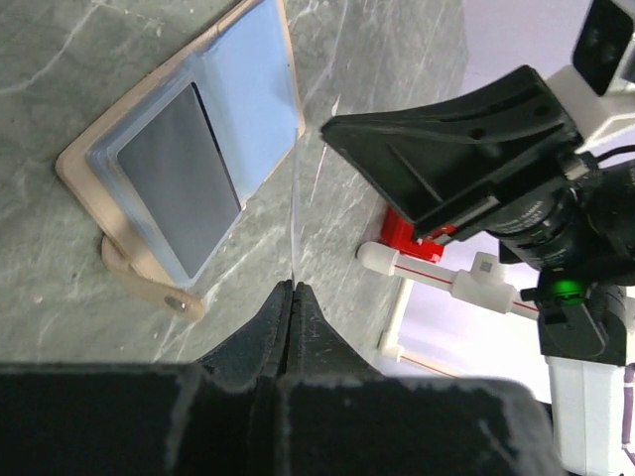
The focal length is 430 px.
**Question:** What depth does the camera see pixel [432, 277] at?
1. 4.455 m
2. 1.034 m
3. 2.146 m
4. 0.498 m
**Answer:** 4

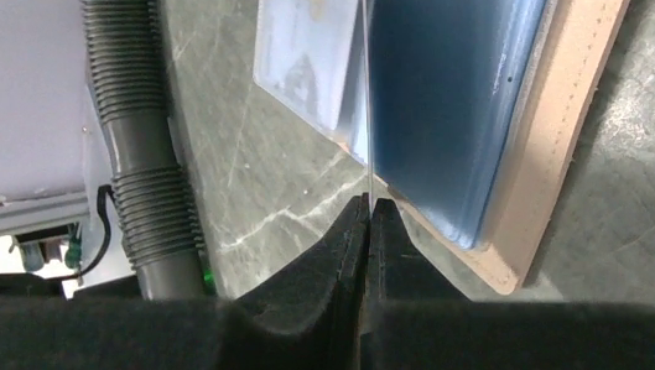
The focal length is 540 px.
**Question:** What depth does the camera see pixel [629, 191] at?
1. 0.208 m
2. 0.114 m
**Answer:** 2

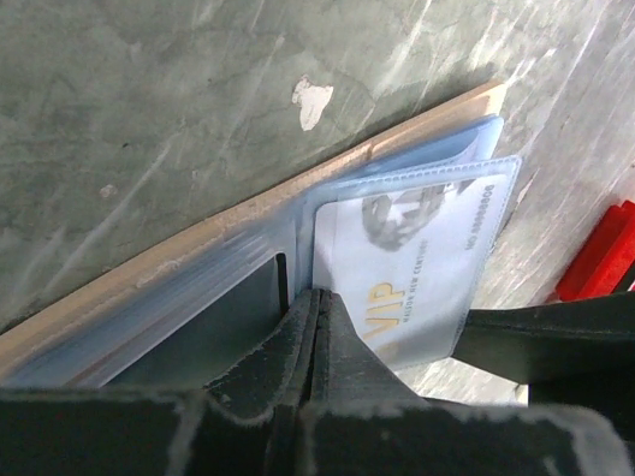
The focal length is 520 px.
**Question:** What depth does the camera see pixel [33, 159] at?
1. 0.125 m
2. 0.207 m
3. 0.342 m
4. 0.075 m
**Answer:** 4

